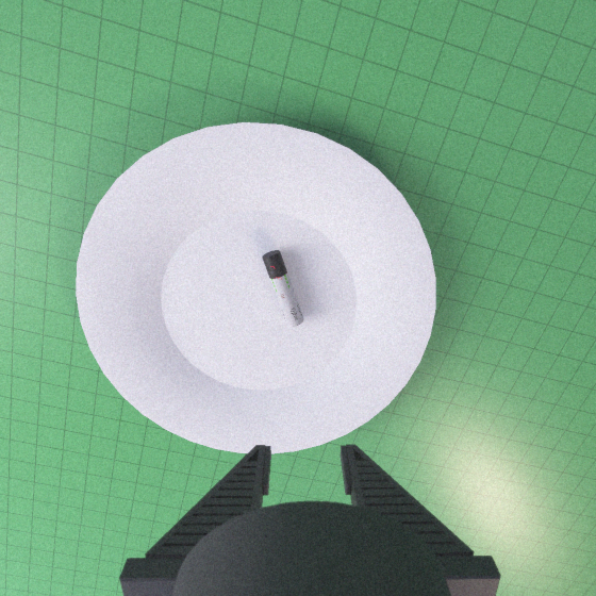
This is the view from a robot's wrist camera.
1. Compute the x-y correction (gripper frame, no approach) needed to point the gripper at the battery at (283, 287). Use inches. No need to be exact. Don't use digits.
Zero inches to the left / one inch up
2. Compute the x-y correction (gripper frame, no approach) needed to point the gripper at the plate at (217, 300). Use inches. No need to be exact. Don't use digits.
Two inches to the left / one inch up
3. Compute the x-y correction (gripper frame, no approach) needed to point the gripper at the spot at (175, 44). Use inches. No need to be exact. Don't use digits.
Two inches to the left / six inches up
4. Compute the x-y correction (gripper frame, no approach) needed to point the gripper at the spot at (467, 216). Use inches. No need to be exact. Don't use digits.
Four inches to the right / two inches up
